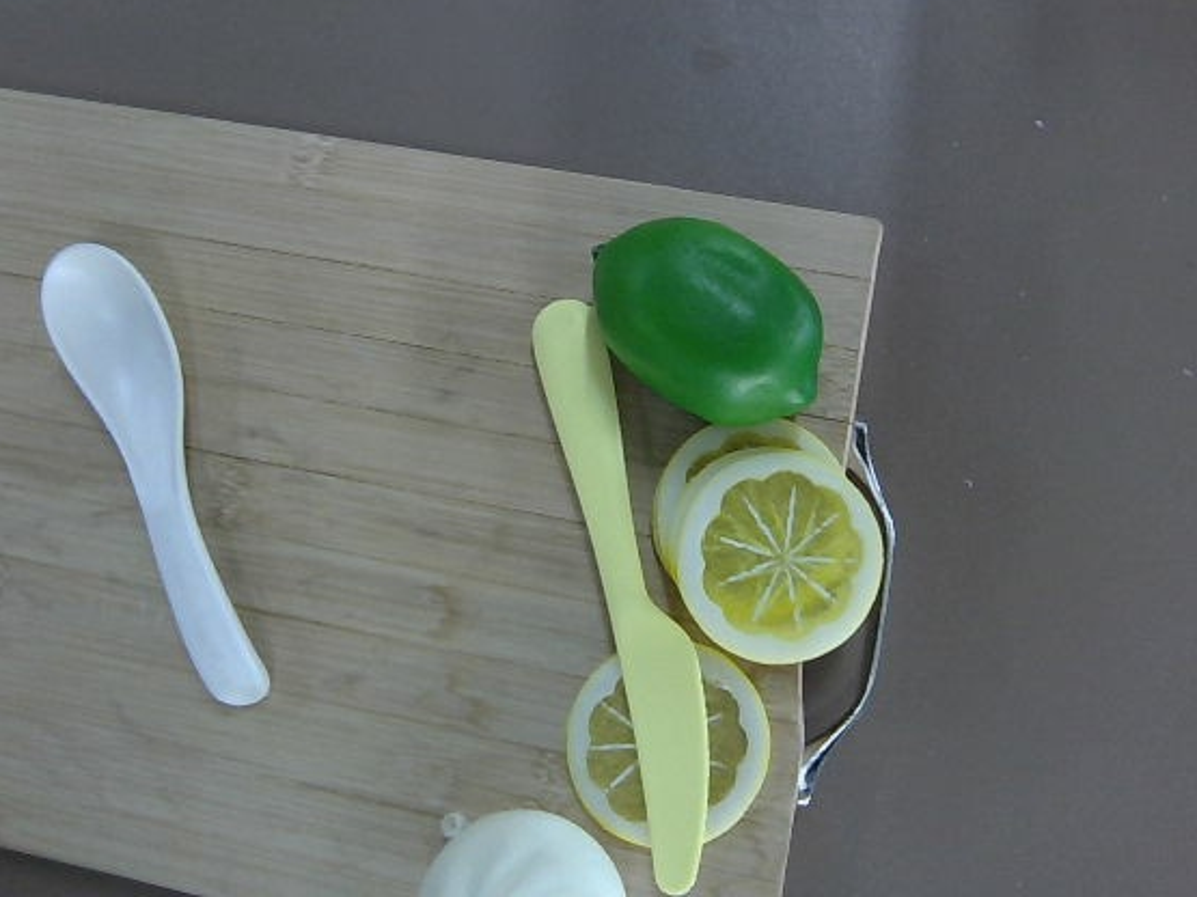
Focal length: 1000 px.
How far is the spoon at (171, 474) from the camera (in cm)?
30.5
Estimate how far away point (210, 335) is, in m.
0.323
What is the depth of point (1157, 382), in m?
0.310
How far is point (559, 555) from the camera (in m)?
0.302
